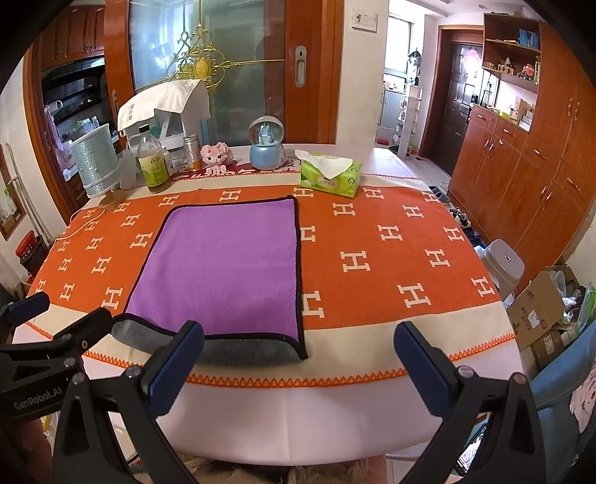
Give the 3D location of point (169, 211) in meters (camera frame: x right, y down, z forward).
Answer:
(-0.311, -0.108, 0.478)

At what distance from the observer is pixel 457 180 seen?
1741 mm

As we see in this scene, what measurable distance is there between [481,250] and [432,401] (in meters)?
1.875

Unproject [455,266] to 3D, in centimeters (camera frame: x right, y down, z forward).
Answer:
(30.5, 2.1, 36.7)

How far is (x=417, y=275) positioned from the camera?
35.4 centimetres

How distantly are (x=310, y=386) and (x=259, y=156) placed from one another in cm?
56.0

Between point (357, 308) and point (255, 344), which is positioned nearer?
point (255, 344)

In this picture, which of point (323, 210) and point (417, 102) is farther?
point (417, 102)

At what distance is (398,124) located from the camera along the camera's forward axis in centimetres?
255.9

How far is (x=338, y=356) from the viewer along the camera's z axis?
265 mm

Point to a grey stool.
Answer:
[502, 264]

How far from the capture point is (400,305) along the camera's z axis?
0.315 metres

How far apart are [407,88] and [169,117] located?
9.500 ft

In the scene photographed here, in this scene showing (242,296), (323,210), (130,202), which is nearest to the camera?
(242,296)

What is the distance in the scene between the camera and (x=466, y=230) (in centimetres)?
157.3

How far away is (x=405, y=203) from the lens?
505mm

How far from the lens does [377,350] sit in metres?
0.270

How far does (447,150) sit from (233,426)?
342.5 cm
